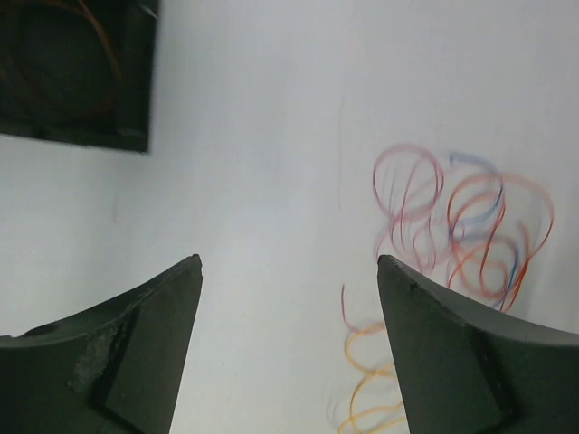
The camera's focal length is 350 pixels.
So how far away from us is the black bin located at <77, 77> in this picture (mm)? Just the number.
286
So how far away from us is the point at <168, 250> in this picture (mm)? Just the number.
325
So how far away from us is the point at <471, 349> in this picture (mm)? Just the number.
72
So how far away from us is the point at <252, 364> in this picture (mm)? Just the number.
361
